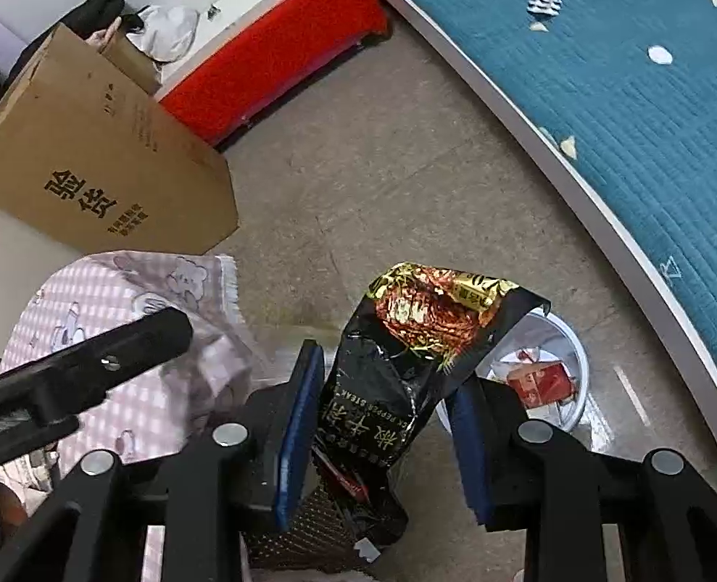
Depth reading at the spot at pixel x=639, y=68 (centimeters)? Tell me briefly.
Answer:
51.6 cm, roughly.
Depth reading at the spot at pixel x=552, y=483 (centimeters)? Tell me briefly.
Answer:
6.5 cm, roughly.
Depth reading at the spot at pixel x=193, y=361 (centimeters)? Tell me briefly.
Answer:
41.2 cm, roughly.
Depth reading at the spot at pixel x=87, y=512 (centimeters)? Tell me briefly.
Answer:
5.8 cm, roughly.
